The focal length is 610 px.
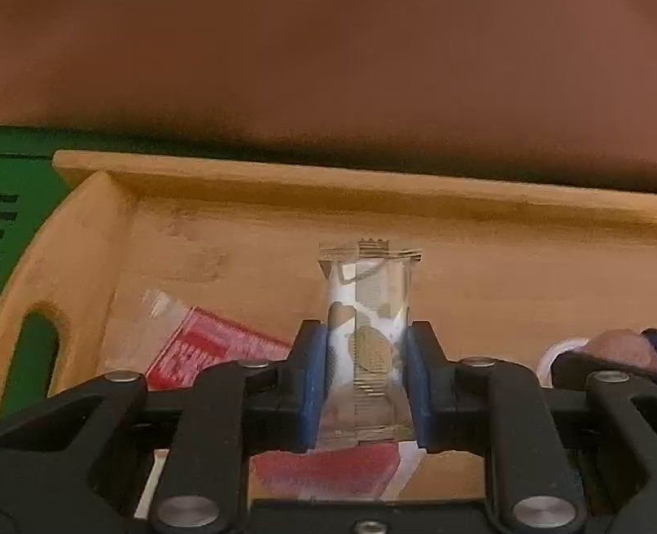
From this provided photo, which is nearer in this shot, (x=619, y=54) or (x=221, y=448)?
(x=221, y=448)

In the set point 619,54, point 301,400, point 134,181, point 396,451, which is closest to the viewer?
point 301,400

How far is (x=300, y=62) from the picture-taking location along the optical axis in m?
0.29

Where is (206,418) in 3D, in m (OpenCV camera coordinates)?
(-0.018, 0.022, 0.085)

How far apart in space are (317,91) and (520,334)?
154mm

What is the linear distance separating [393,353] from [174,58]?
217 millimetres

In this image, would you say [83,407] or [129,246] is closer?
[83,407]

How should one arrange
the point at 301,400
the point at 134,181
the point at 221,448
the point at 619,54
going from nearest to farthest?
the point at 221,448 → the point at 301,400 → the point at 134,181 → the point at 619,54

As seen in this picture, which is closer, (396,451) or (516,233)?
(396,451)

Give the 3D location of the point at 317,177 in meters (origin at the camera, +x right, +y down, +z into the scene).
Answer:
(-0.005, -0.040, 0.275)

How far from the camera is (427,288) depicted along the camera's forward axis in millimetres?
265

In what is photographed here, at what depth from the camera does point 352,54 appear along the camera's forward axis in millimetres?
297

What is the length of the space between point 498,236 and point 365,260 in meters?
0.14

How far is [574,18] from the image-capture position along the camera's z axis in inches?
12.07

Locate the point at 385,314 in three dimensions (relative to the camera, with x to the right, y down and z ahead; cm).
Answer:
(1.4, 1.2, 14.8)

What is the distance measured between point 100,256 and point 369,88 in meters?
0.15

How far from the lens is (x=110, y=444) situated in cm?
7.9

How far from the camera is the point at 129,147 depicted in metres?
0.31

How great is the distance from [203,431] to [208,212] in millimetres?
206

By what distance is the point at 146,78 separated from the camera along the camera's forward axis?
0.29m

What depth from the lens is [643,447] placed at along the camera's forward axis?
7.0 centimetres

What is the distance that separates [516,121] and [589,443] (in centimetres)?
24.5

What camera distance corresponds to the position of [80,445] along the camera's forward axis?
0.07 m
